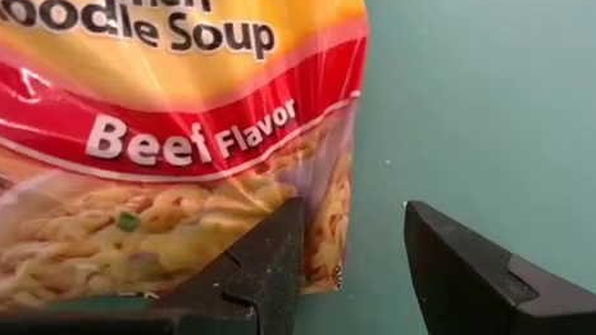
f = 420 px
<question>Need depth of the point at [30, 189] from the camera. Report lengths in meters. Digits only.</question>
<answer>0.097</answer>
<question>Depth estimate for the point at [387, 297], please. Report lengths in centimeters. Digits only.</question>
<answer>11.5</answer>
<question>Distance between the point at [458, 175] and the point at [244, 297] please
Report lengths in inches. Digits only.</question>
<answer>3.6</answer>
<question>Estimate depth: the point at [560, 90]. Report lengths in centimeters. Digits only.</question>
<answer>14.0</answer>
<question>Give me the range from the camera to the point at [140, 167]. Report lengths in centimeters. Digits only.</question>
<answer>10.3</answer>
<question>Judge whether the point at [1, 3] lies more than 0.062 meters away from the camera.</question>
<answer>yes</answer>
